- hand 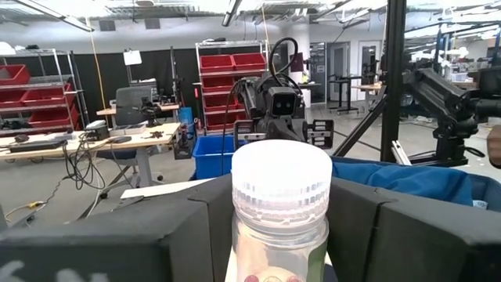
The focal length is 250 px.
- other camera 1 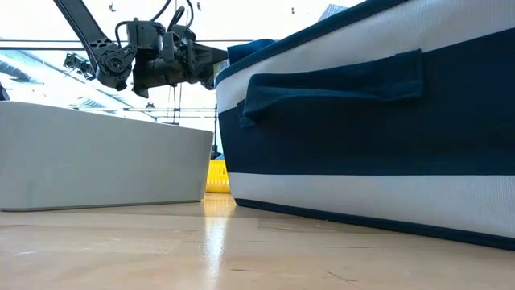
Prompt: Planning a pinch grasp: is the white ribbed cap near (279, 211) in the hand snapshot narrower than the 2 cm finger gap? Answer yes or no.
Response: no

